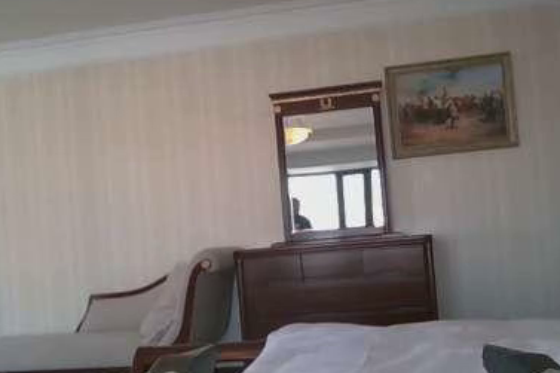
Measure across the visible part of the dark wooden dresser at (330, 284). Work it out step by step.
Actual size ≈ 112.4 cm
Edges: (239, 294), (433, 273)
Size in the image = √((433 - 239)² + (294 - 273)²) = 195 px
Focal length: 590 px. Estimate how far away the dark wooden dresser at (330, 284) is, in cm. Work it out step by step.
Depth = focal length × actual size / size in the image = 590 × 112.4 / 195 = 340.1 cm
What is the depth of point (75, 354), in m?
3.344
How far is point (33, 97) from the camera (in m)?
4.137
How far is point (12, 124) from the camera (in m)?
4.153
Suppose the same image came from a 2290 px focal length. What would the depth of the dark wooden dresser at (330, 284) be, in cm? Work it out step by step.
Depth = focal length × actual size / size in the image = 2290 × 112.4 / 195 = 1320.0 cm
